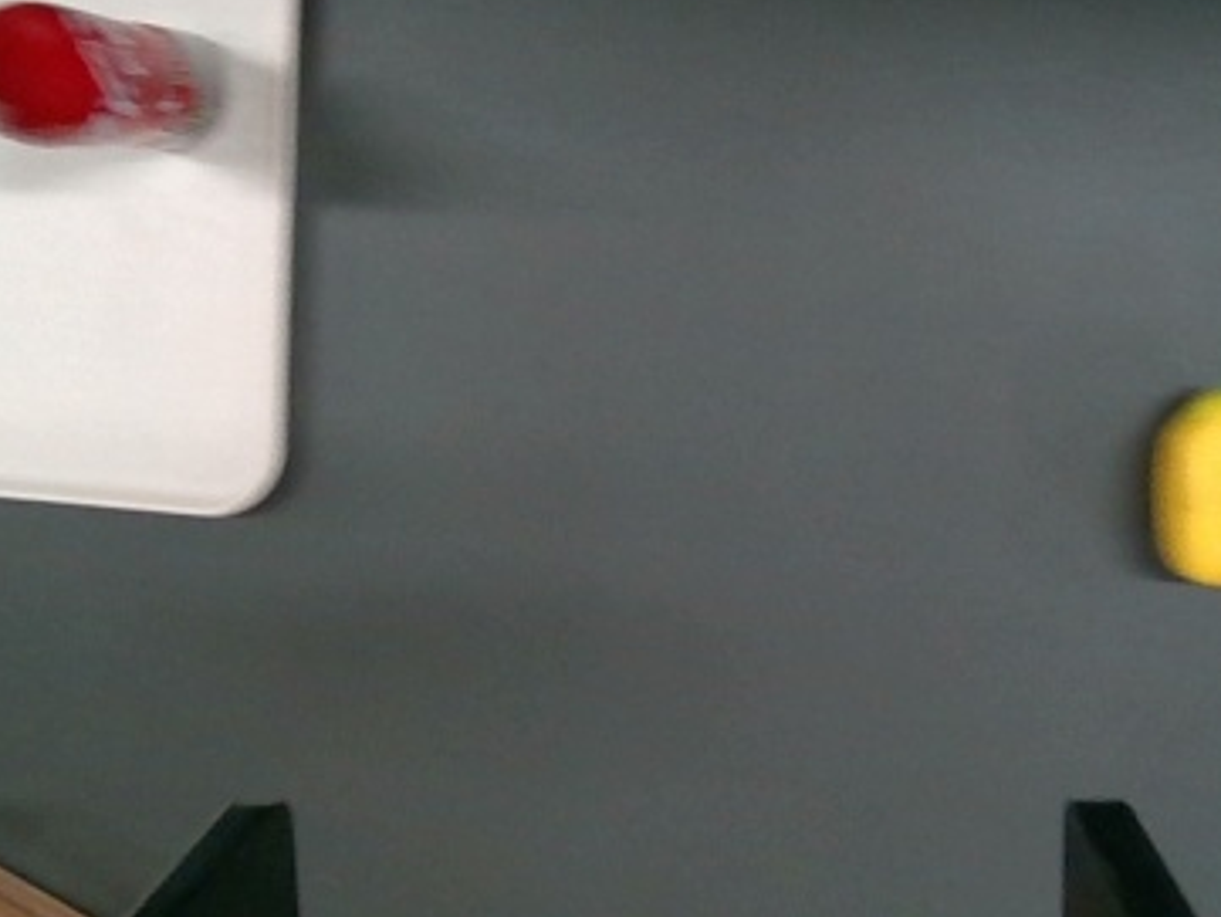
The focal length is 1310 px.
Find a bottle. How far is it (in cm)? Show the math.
Position in the image: (42, 72)
Edge pixels: (27, 5), (27, 140)
Apparent span = 140 - 5 = 135 px
True span ≈ 4.7 cm
Distance from the camera = focal length * true span / apparent span = 1310 * 4.7 / 135 = 45.6 cm
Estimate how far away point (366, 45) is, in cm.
57.2
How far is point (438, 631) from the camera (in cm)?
61.2
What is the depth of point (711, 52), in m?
0.57
